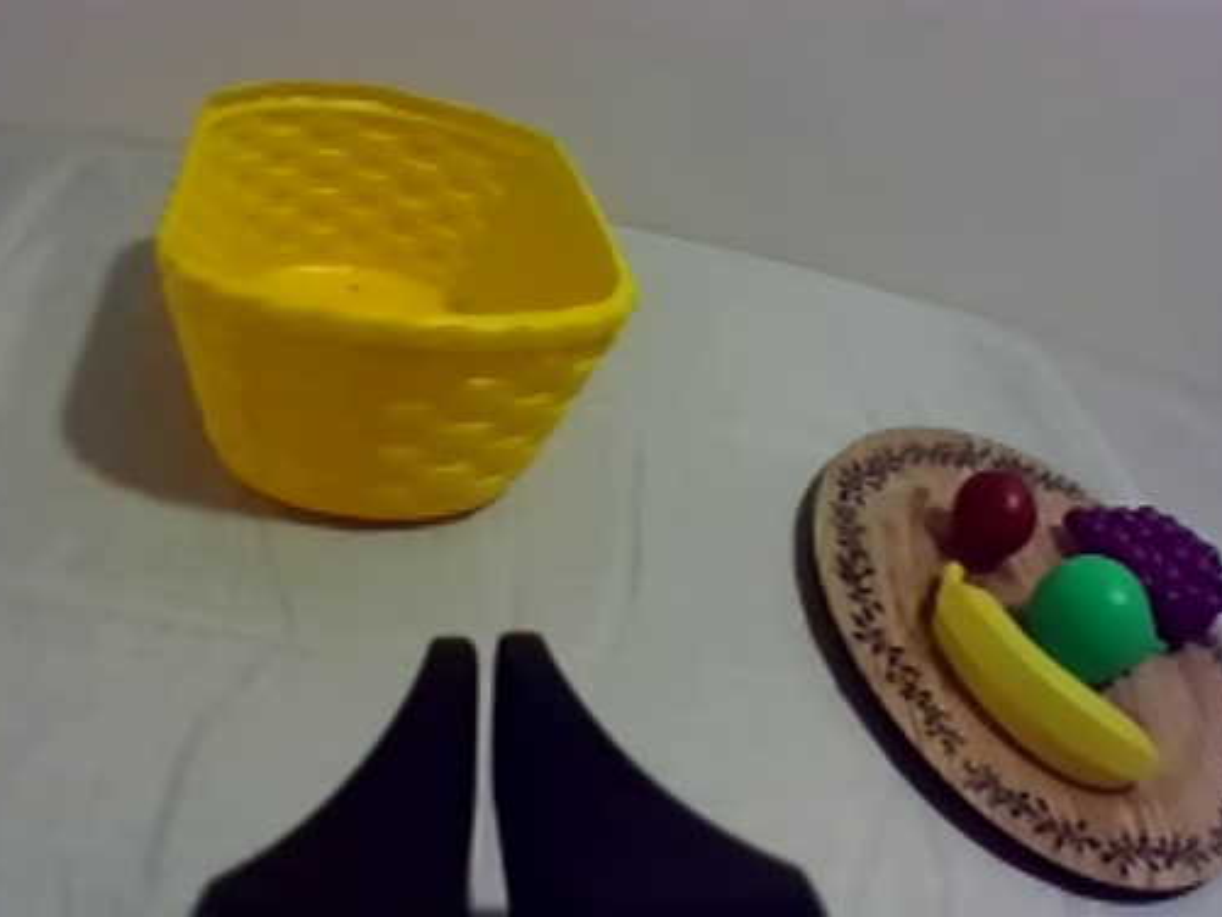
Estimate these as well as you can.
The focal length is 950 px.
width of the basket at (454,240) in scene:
0.172 m.
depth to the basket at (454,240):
0.537 m.
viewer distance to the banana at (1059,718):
0.357 m.
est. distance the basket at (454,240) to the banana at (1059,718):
0.411 m.
